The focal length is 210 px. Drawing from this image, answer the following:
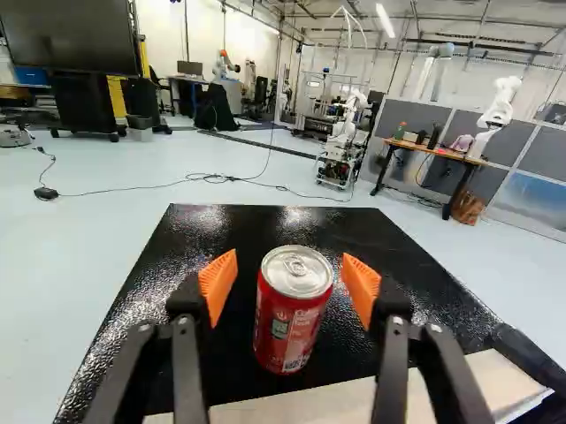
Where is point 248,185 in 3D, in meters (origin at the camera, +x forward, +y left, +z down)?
(2.567, 0.537, -0.449)

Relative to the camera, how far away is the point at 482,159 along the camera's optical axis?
235.2 centimetres

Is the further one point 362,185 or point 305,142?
point 305,142

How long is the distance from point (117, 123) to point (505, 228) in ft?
20.291

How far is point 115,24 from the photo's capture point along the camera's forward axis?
2.457 meters

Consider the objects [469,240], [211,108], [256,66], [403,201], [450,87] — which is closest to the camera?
[469,240]

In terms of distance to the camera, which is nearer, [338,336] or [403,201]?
[338,336]

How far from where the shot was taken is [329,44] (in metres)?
6.717

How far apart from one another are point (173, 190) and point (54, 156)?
70.11 inches

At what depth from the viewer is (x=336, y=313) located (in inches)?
10.90

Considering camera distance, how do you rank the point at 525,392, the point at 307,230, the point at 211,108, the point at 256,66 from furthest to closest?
the point at 256,66, the point at 211,108, the point at 307,230, the point at 525,392

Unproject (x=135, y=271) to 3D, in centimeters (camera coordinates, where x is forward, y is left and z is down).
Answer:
(28.1, 21.0, 6.5)

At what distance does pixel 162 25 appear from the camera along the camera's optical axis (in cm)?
496.9

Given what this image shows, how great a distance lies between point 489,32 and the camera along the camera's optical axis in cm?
536.7

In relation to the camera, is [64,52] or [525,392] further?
[64,52]

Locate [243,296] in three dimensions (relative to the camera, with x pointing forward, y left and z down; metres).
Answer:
(0.274, 0.063, 0.095)

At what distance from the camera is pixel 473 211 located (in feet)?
8.048

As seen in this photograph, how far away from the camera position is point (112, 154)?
9.267 feet

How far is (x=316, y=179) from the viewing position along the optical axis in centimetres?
308.6

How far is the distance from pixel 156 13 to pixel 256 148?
14.223 feet

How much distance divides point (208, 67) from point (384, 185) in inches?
254.89

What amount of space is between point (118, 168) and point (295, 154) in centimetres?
286.7

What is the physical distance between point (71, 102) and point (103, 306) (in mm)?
3650
